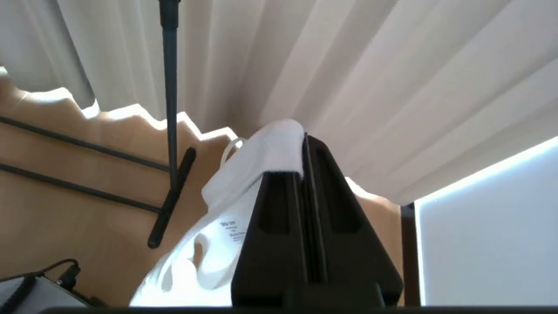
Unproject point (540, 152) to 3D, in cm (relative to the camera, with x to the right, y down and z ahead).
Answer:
(78.5, -2.2, 83.2)

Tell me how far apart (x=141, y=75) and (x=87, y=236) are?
563 millimetres

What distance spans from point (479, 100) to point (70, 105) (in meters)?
1.42

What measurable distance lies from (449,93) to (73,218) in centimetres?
121.3

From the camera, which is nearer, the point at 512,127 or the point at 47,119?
the point at 512,127

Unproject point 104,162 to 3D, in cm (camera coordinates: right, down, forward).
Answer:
(-64.5, 1.2, 104.7)

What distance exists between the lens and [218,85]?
0.91m

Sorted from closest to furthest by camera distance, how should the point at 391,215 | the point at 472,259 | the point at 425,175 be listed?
the point at 472,259
the point at 425,175
the point at 391,215

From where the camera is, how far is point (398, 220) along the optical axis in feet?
4.34

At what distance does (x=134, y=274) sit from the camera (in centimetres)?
91.1

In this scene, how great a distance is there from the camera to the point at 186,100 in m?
1.05

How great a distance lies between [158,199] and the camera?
1042 mm

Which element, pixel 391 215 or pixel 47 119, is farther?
pixel 391 215

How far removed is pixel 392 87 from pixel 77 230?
42.39 inches

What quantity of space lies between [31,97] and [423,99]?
1396mm

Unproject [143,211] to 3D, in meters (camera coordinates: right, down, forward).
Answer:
(-0.479, 0.187, 1.009)

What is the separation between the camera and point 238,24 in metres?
0.73

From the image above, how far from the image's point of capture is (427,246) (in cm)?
114.2

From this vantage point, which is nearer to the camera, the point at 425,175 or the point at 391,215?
the point at 425,175

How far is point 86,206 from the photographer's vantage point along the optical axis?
0.96 meters

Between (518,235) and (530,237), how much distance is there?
0.108ft

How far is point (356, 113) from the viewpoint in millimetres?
898

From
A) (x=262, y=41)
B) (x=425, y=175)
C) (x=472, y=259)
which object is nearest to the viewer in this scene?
(x=262, y=41)
